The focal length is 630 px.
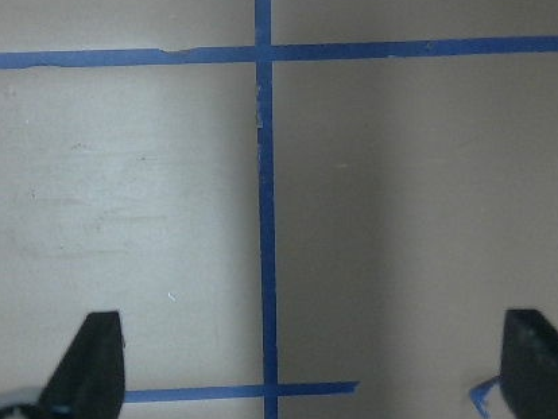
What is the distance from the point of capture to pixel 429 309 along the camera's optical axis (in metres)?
0.45

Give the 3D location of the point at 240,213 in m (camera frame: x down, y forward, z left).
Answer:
(0.003, 0.414, 0.025)

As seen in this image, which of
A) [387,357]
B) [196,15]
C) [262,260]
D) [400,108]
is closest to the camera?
[196,15]

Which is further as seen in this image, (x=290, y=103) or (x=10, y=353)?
(x=10, y=353)

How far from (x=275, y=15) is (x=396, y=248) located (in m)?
0.17

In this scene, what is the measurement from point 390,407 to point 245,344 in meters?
0.12

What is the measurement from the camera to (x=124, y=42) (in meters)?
0.37

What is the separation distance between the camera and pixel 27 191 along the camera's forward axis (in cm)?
40.1

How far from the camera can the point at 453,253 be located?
0.43m

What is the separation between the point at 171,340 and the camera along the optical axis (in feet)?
1.45

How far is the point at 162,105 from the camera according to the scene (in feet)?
1.27

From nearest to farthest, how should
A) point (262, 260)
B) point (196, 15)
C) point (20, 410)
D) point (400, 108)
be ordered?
1. point (20, 410)
2. point (196, 15)
3. point (400, 108)
4. point (262, 260)

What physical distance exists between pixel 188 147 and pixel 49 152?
0.287ft

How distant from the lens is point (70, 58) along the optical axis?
374 millimetres

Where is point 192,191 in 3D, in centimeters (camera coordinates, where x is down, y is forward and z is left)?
(-1.1, 40.7, 5.6)

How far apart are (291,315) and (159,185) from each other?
0.13m

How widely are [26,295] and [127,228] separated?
0.09m

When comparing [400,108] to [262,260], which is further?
[262,260]

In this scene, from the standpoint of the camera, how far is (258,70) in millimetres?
384

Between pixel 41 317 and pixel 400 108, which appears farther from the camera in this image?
pixel 41 317

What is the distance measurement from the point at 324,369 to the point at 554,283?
0.17 meters

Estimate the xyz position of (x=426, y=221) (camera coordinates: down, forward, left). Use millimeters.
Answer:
(8, 423, -98)

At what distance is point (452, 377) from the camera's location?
464 millimetres
